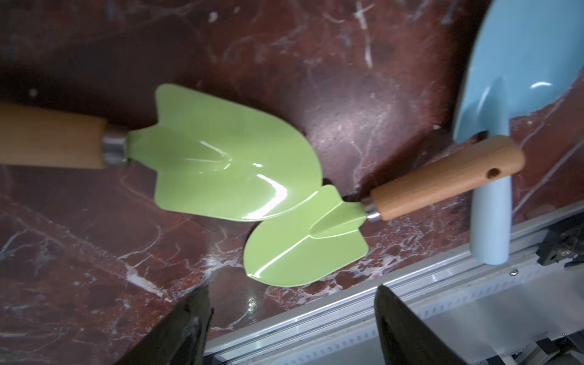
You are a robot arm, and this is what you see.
Prompt: Give the horizontal offset in the image from the fingertips to the shovel seen at (301, 245).
Response: right by 0.3 inches

Prompt: L/R offset to the wooden handle seen at (493, 158) from the tips?
A. left by 4.4 inches
B. right by 4.4 inches
Response: B

Prompt: How far to go forward till I'm level with the wooden handle seen at (493, 158)?
A. 0.7 inches
B. 1.8 inches
C. 1.1 inches
D. 0.4 inches
Response: B

